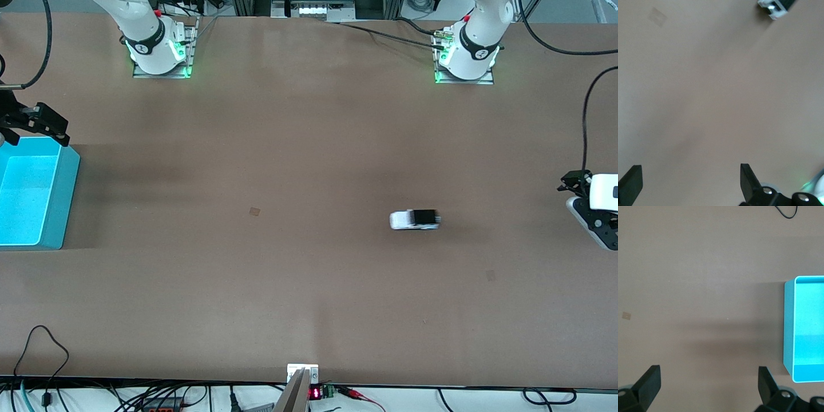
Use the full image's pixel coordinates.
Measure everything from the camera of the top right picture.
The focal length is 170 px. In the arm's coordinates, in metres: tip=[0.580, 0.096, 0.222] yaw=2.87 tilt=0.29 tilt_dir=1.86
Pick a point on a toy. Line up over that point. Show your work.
Toy: pixel (776, 7)
Spot straight below the gripper: (682, 100)
Gap right in the picture ≈ 0.195 m
Gap up in the picture ≈ 0.186 m
Picture right, in the arm's axes = (cos(yaw), sin(yaw)) = (cos(2.87), sin(2.87)) = (-0.963, 0.268)
Picture up, in the arm's axes = (-sin(yaw), cos(yaw)) = (-0.268, -0.963)
Move = gap right × picture right + gap up × picture up = 0.195 × (-0.963, 0.268) + 0.186 × (-0.268, -0.963) = (-0.238, -0.127) m
Target = tip + move = (0.580, 0.096) + (-0.238, -0.127) = (0.342, -0.031) m
Length of the move = √((-0.238)² + (-0.127)²) = 0.270 m
Lined up to begin with (within 0.02 m)? 0.270 ≥ 0.02, so no
